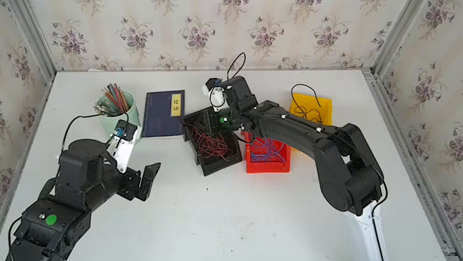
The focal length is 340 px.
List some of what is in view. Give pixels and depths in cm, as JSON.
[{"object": "dark blue book", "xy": [164, 112], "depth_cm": 109.5}, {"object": "coloured pencils bundle", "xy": [113, 101], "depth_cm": 97.7}]
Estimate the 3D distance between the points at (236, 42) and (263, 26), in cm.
10.7
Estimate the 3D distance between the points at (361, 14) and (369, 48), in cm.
15.6
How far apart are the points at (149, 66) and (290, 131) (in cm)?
71.9
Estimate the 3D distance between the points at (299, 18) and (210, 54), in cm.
32.5
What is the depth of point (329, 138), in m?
0.598
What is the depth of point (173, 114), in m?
1.093
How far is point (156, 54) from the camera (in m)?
1.223
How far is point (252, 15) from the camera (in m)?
1.115
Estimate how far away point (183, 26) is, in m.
1.148
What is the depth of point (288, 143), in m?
0.685
